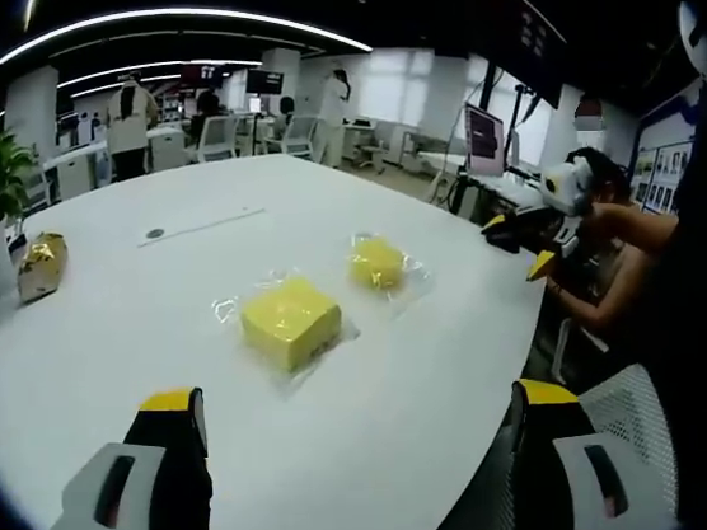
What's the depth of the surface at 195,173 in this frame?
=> around 79.3 centimetres
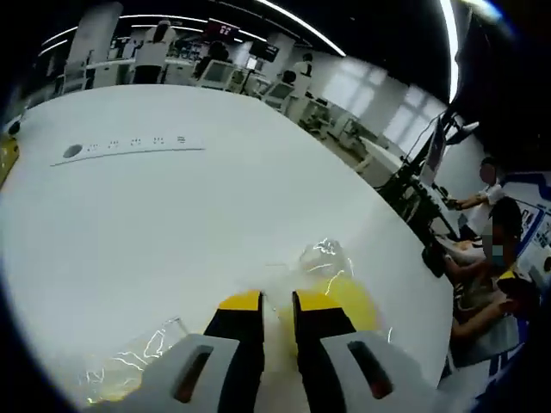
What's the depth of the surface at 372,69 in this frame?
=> around 327.3 centimetres
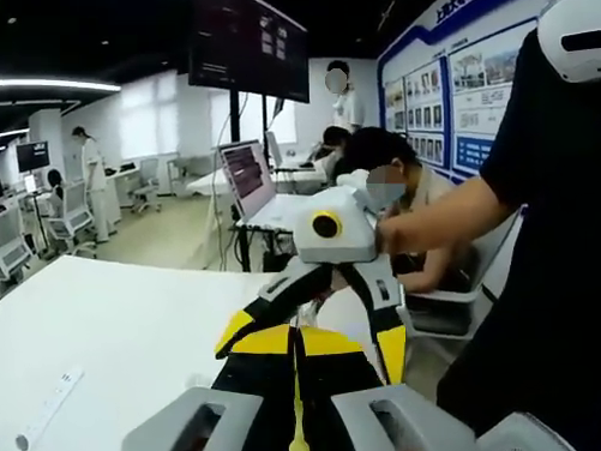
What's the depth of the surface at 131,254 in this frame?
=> around 237.3 centimetres
